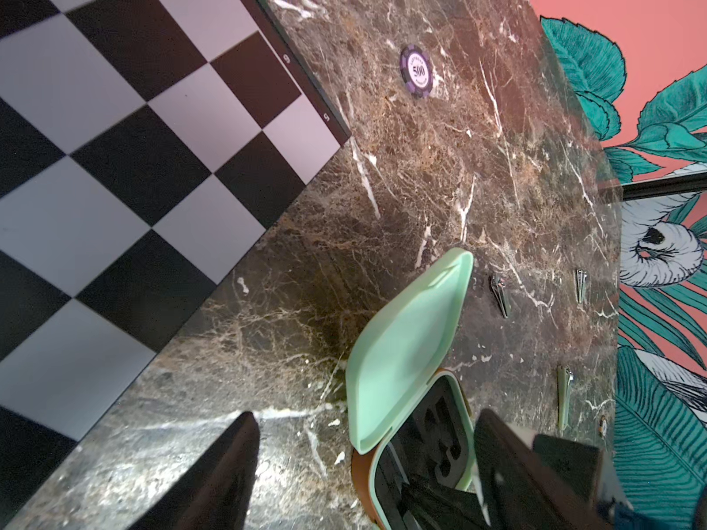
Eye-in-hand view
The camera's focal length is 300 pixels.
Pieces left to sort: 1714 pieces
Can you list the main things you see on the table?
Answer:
Checkered board, poker chip, open case, small metal tools
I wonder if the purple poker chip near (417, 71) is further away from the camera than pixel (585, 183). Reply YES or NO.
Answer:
NO
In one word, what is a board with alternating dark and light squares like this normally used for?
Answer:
Chess
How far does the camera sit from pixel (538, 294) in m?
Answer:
Roughly 0.394 meters.
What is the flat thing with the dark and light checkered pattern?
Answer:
It looks like a chessboard.
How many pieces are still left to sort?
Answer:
1714 pieces
